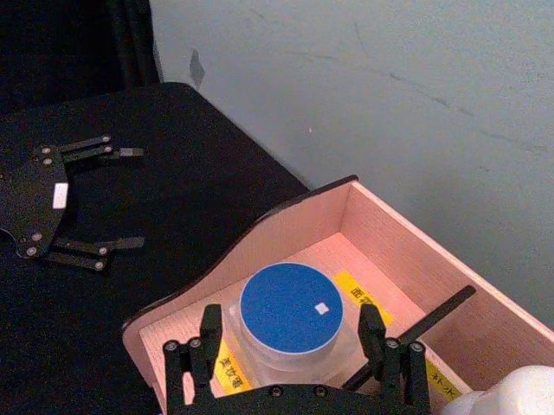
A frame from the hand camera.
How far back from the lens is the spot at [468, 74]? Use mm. 247 mm
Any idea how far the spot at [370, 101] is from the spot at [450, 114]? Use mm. 84 mm
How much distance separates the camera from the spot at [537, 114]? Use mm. 221 mm
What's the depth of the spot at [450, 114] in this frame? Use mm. 270 mm
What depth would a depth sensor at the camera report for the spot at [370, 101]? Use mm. 333 mm
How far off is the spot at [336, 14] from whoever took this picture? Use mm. 327 mm
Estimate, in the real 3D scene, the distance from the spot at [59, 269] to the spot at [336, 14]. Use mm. 381 mm
